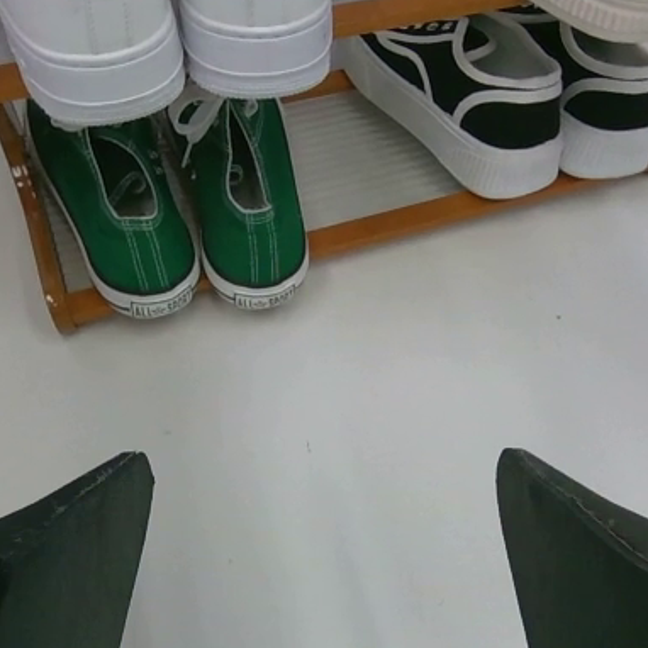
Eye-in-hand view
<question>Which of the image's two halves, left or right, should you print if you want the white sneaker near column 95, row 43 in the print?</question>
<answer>Left</answer>
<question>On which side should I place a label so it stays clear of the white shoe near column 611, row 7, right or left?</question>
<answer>Left</answer>
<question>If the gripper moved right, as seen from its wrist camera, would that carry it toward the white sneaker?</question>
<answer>No</answer>
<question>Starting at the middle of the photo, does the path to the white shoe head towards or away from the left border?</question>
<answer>Away from</answer>
